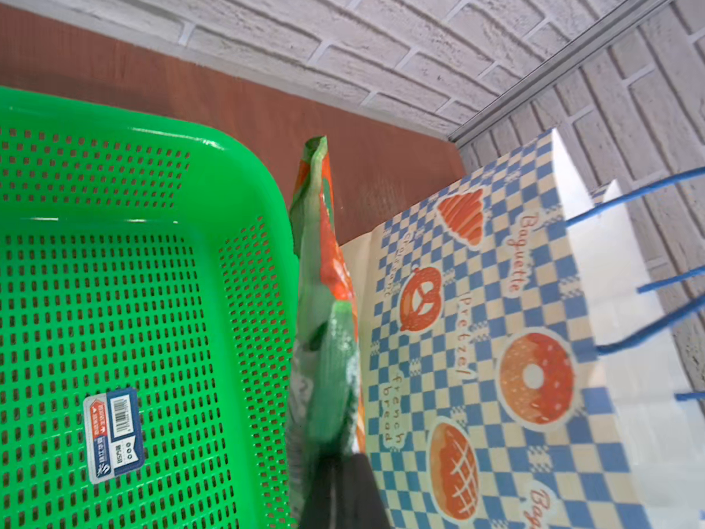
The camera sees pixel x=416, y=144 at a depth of 690 mm.
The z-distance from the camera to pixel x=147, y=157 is 283 mm.
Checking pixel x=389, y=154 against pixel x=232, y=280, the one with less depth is pixel x=232, y=280.
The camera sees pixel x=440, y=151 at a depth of 739 mm.
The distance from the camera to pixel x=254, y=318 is 325 mm.
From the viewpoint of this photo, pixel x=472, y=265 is 282 mm away.
